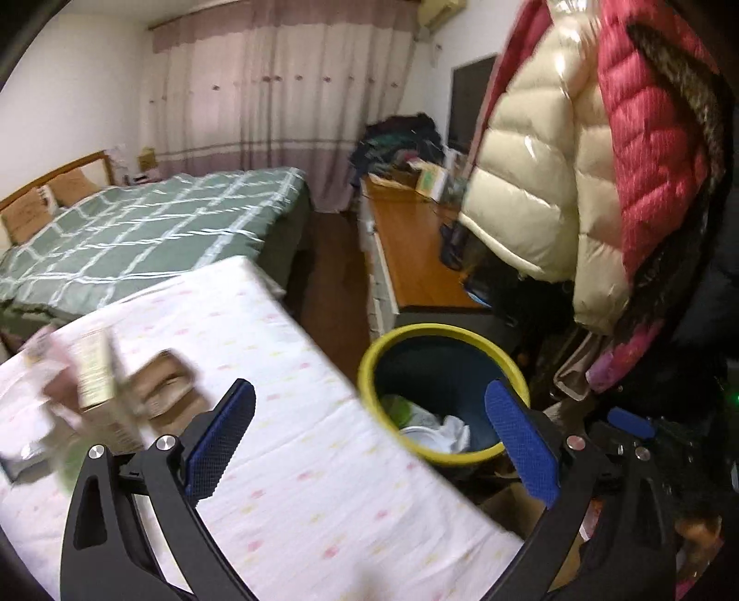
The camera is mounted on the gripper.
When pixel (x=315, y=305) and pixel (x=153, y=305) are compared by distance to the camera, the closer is pixel (x=153, y=305).
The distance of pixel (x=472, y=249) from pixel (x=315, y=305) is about 114.5 cm.
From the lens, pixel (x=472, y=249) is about 73.2 cm away.
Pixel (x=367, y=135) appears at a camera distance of 217.6 cm.
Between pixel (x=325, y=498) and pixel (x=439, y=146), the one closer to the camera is pixel (x=325, y=498).
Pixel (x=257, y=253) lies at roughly 92.0 cm from the camera.
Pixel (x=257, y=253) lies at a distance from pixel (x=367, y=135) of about 185.4 cm.
